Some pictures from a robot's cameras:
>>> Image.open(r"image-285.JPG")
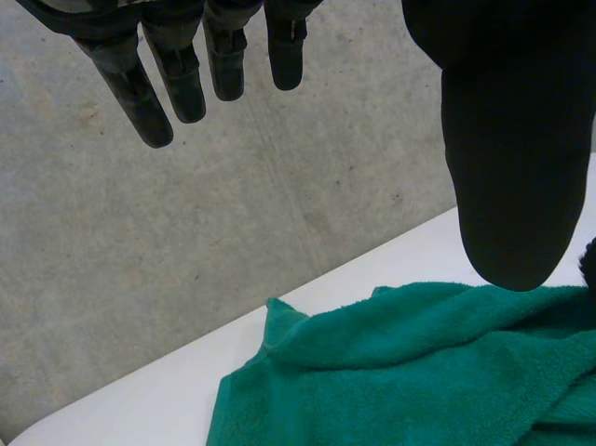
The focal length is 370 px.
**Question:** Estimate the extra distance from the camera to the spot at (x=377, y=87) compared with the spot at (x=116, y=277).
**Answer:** 12 cm

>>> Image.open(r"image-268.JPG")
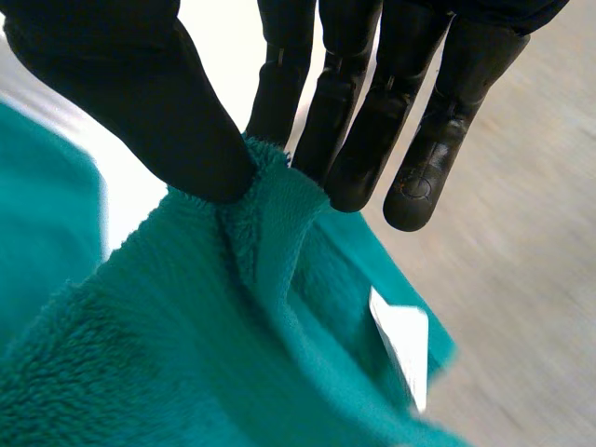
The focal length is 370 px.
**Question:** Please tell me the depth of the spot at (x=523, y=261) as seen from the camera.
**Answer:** 52 cm

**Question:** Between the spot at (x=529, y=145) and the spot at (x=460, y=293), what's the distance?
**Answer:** 26 cm

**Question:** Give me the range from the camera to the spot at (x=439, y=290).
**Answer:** 57 cm

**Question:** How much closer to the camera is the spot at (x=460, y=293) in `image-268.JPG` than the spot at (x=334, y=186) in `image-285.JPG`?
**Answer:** 15 cm

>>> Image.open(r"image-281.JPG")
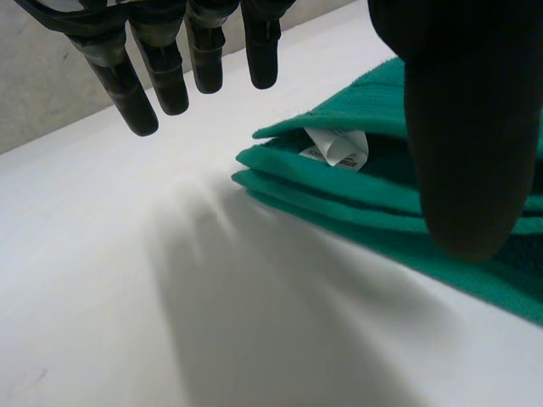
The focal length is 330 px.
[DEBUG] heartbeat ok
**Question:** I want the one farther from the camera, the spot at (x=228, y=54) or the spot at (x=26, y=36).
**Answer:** the spot at (x=228, y=54)

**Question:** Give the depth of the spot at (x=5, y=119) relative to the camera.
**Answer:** 56 cm

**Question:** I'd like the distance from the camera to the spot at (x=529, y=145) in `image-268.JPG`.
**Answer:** 57 cm

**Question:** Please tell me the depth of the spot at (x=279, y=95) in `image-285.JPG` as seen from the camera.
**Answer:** 65 cm

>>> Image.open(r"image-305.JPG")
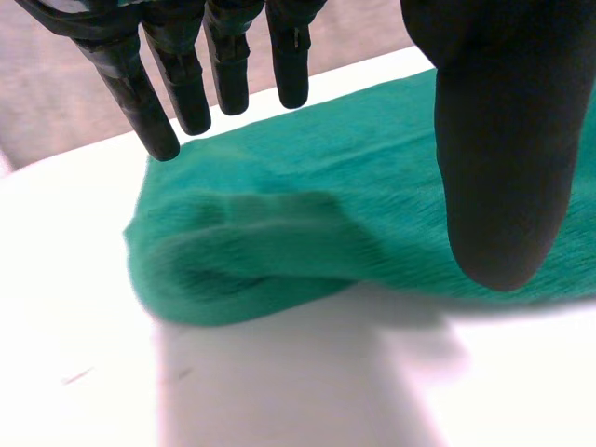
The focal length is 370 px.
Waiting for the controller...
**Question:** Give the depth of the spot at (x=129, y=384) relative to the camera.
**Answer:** 15 cm

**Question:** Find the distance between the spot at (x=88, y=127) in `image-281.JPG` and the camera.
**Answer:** 56 cm

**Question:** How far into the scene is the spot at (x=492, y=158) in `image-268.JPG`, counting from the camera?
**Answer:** 60 cm

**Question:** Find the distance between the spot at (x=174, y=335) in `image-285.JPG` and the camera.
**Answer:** 62 cm

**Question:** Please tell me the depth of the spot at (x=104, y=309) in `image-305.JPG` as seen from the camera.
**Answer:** 20 cm

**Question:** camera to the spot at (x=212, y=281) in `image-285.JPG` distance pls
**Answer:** 64 cm

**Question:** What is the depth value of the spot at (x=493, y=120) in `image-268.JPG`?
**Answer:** 62 cm

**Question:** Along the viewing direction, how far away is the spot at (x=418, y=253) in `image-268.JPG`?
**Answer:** 61 cm

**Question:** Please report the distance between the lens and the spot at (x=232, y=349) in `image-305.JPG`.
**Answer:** 15 cm

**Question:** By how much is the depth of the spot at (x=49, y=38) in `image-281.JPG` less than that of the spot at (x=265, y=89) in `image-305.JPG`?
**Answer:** 13 cm

